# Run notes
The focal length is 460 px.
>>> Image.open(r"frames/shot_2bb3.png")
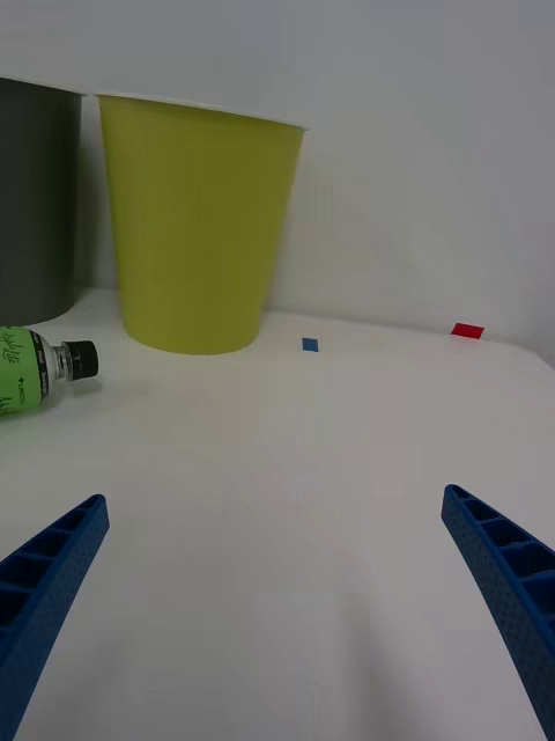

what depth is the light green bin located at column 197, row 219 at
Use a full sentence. The depth of the light green bin located at column 197, row 219 is 40.5 centimetres.
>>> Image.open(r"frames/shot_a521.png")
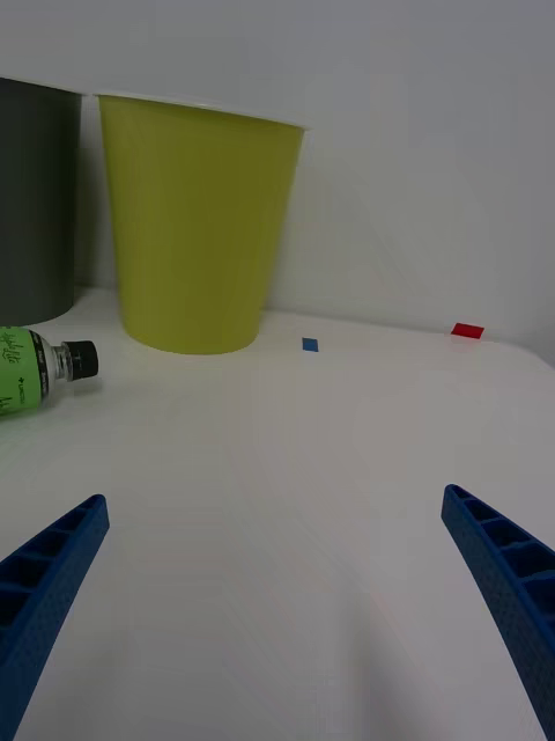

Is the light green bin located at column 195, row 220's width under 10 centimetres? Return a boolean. false
